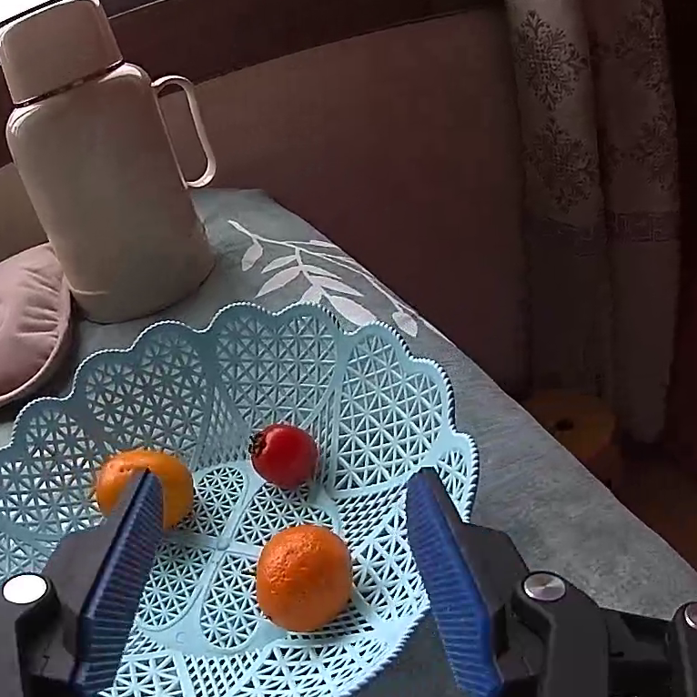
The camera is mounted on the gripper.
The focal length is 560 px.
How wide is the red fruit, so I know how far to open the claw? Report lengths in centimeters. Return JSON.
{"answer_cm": 3.4}

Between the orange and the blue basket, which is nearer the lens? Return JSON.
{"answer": "orange"}

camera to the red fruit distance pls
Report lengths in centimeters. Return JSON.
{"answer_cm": 24.4}

